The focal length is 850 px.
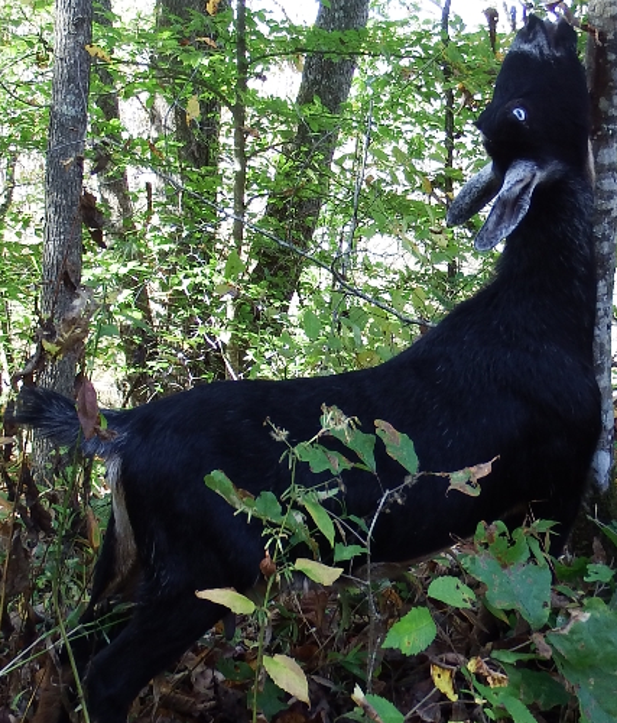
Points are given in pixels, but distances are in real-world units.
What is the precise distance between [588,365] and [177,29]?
5.44 meters

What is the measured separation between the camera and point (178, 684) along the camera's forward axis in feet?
10.5

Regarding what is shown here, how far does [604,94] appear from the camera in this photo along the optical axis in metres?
3.36

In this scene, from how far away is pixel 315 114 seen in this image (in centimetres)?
752

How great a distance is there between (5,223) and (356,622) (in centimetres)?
577

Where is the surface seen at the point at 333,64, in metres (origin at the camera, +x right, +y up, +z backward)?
(0.26, 3.16, -8.97)

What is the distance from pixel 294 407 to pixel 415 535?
592 millimetres

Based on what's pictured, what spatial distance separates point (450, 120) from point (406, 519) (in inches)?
186

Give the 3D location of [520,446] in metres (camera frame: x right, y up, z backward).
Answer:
(0.72, -0.29, -2.88)

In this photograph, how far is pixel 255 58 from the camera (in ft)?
24.1

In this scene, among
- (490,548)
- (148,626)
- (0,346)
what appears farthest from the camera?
(0,346)

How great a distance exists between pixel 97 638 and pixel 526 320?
193 centimetres

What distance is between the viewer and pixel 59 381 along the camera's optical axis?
5.84 metres

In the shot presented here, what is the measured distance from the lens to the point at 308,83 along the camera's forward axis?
9204mm

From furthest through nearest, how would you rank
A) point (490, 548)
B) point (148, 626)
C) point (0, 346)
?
point (0, 346) > point (148, 626) > point (490, 548)

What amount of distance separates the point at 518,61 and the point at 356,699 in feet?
8.12

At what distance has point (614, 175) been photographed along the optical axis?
341cm

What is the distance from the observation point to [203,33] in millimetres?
7994

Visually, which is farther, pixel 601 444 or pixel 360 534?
pixel 601 444

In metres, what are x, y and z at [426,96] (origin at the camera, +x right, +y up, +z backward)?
(0.92, 2.05, -6.51)

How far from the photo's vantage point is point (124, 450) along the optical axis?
2.92 meters

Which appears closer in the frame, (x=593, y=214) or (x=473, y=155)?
(x=593, y=214)
